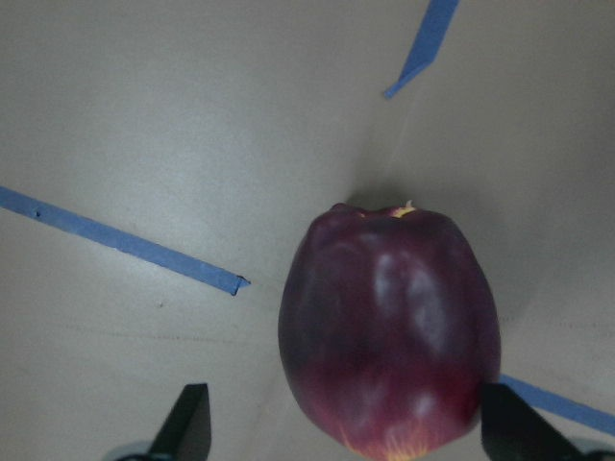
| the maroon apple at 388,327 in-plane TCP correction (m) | 0.012 right, 0.031 up |
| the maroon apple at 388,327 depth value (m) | 0.135 |
